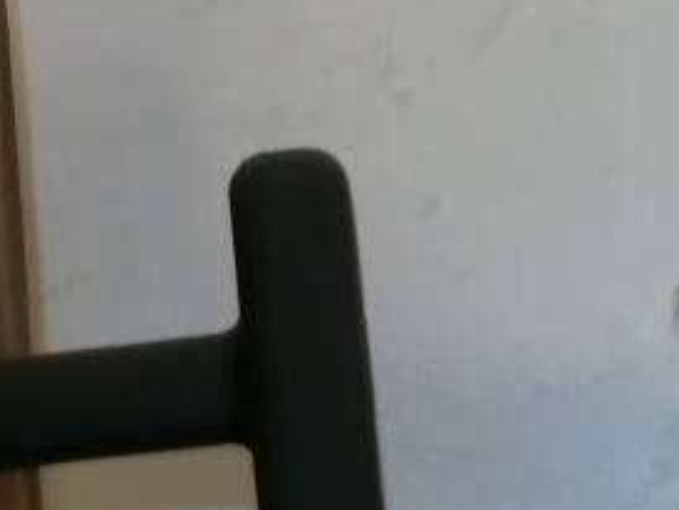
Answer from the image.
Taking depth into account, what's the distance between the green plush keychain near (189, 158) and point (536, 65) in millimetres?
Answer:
I can't see the green plush keychain here.
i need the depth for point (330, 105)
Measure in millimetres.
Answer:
255 mm
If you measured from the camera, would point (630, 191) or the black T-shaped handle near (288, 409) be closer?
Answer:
The black T-shaped handle near (288, 409)
